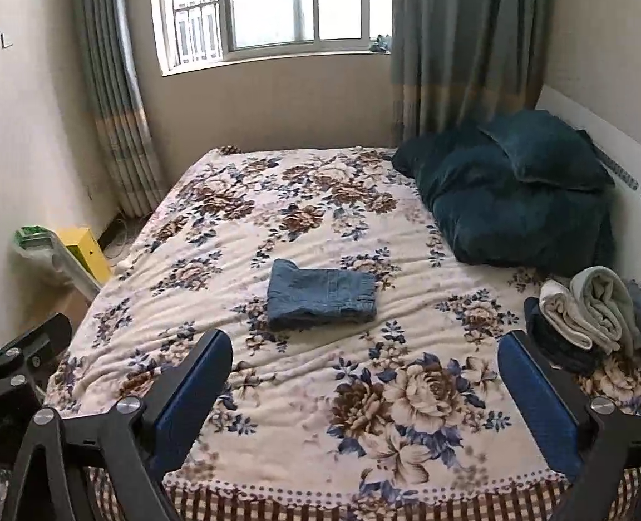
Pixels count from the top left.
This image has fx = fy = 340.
Q1. Give the depth of the spot at (x=265, y=43) relative to the camera.
A1. Roughly 170.0 cm from the viewpoint.

Q2. Give the depth of the pants near (x=321, y=295) relative to the camera.
A2. Roughly 94.4 cm from the viewpoint.

Q3. Give the depth of the spot at (x=152, y=44) relative to the camera.
A3. Roughly 157.5 cm from the viewpoint.

Q4. Give the depth of the spot at (x=460, y=138) relative to the camera.
A4. Roughly 134.2 cm from the viewpoint.

Q5. Give the depth of the spot at (x=312, y=352) relative to the camera.
A5. Roughly 85.2 cm from the viewpoint.

Q6. Give the depth of the spot at (x=592, y=353) relative to the camera.
A6. Roughly 67.9 cm from the viewpoint.

Q7. What's the distance to the spot at (x=565, y=206) from the camera position?
A7. Roughly 88.2 cm from the viewpoint.

